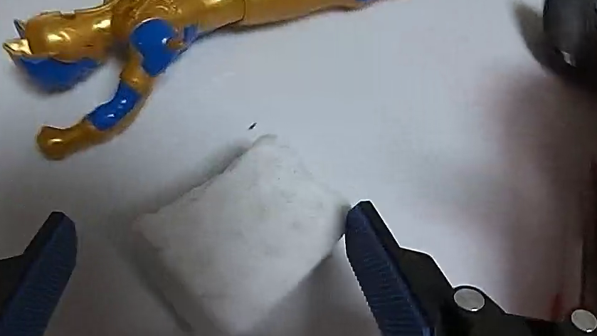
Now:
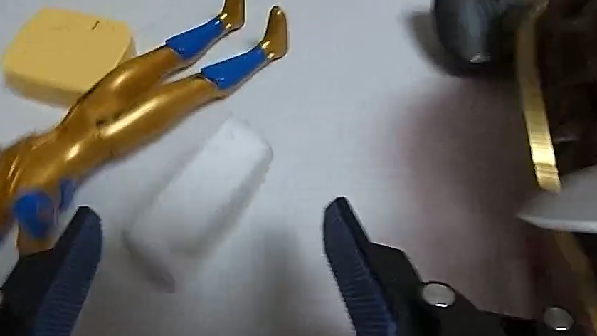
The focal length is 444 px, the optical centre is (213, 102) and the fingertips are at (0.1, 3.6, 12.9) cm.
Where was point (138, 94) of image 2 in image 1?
out of view
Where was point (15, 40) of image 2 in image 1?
out of view
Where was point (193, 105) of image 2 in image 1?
[322, 5]
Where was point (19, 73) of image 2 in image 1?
out of view
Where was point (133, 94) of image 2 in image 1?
out of view
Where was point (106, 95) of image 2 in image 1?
out of view
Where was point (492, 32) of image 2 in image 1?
[585, 45]
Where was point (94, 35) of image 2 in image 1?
out of view
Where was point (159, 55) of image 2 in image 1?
out of view
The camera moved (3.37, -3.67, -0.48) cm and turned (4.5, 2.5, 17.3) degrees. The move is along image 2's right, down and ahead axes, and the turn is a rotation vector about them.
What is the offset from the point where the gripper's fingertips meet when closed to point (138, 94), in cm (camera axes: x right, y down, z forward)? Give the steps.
Same point in image 1: out of view, so can't triangulate
Depth by eye ≈ 18.0 cm
Right of the camera = (x - centre x) * depth / focal length = (138 - 213) * 18.0 / 444 = -3.0 cm
Down from the camera = (y - centre y) * depth / focal length = (94 - 102) * 18.0 / 444 = -0.3 cm
From the fingertips = (right, down, depth) - fingertips = (-3.0, -0.3, 18.0) - (0.1, 3.6, 12.9) = (-3.1, -3.9, 5.1) cm
Would closing now pinch that exact spot? no
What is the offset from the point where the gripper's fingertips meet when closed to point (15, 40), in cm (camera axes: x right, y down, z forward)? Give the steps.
Same point in image 1: out of view, so can't triangulate
Depth by eye ≈ 20.8 cm
Right of the camera ≈ -10.1 cm
Down from the camera ≈ -3.1 cm
From the fingertips = (right, down, depth) - fingertips = (-10.1, -3.1, 20.8) - (0.1, 3.6, 12.9) = (-10.2, -6.7, 7.9) cm
Would closing now pinch that exact spot? no
